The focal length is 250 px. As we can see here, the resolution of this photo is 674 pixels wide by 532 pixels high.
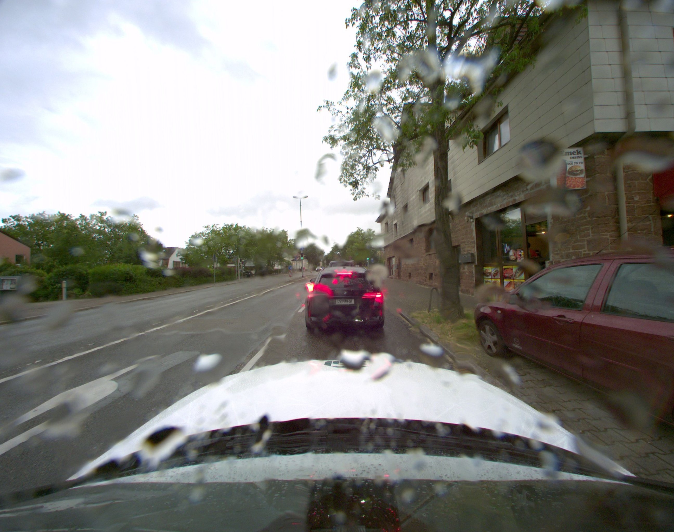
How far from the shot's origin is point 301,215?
107 feet

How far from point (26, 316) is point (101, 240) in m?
51.5

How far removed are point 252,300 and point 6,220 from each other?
71.8m

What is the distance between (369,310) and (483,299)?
2185 mm

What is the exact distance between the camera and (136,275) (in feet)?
59.4

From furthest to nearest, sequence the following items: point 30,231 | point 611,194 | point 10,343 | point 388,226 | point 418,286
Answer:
1. point 30,231
2. point 388,226
3. point 418,286
4. point 10,343
5. point 611,194

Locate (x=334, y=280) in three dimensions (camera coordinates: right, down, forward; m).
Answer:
(-0.17, 0.35, 5.48)

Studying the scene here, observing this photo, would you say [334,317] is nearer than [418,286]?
Yes

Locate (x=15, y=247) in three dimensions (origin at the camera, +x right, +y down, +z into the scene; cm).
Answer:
(-4386, -225, 3392)

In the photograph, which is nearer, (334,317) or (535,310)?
(535,310)

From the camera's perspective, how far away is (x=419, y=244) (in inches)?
640

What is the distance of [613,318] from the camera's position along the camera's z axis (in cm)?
215

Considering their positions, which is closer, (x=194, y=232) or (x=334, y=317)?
(x=334, y=317)

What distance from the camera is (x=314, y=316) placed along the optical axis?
535 cm

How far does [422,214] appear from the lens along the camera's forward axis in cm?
1476

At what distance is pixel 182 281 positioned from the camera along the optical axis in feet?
76.0

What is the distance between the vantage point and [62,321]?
27.5ft

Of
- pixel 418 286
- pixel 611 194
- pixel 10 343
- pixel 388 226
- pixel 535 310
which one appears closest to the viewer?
pixel 535 310

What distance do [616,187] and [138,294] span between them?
76.9 feet

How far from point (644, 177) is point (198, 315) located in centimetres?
1188

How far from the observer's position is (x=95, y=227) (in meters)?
52.1

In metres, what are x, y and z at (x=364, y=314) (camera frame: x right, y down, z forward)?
(0.49, 1.06, 5.41)

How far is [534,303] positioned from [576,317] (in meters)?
0.60
